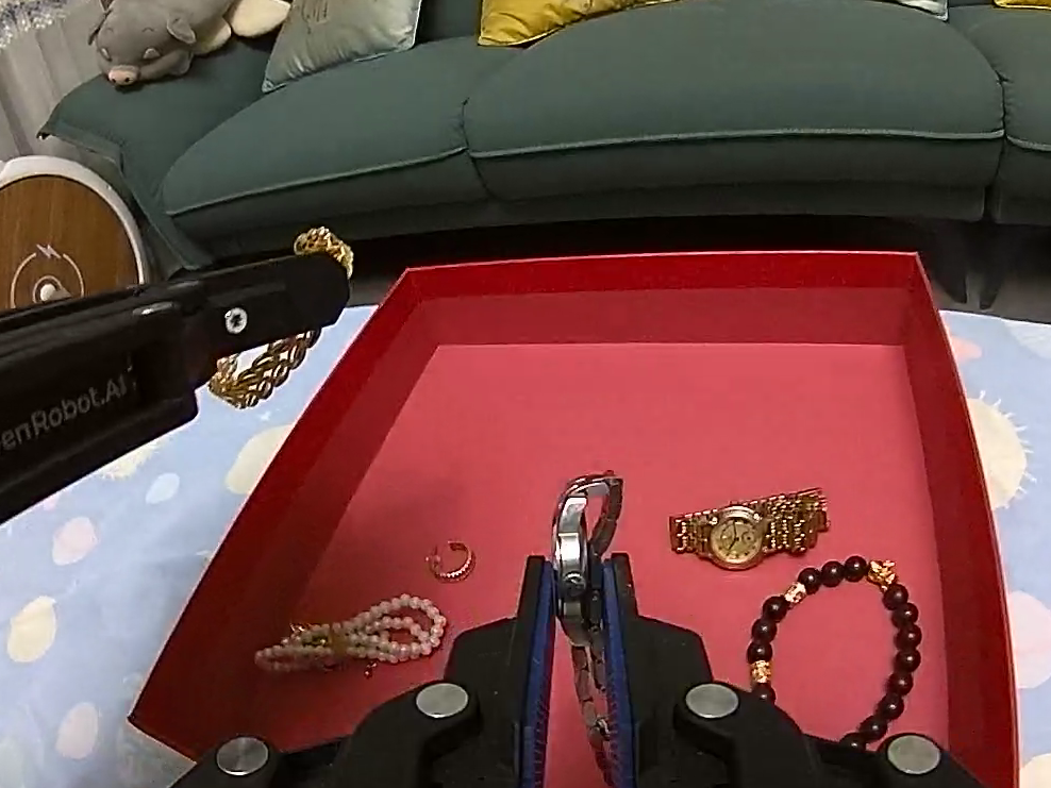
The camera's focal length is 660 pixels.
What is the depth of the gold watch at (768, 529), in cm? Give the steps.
Actual span ≈ 5.4 cm
Opposite edges: (674, 551), (827, 516)
Apparent span = sqrt((827 - 674)^2 + (551 - 516)^2) = 157 px
Distance = focal length * actual span / apparent span = 660 * 5.4 / 157 = 22.7 cm
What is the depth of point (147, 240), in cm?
113.4
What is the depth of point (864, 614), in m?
0.187
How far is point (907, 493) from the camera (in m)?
0.215
